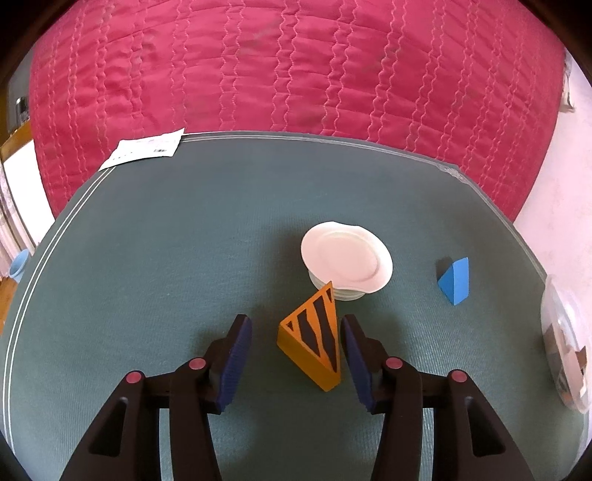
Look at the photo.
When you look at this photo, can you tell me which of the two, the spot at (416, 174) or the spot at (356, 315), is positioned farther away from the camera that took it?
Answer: The spot at (416, 174).
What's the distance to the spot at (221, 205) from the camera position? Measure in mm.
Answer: Approx. 209 millimetres.
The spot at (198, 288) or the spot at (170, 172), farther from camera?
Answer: The spot at (170, 172).
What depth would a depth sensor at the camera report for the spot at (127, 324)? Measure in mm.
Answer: Approx. 115 millimetres.
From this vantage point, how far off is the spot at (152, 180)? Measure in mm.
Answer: Approx. 234 millimetres.
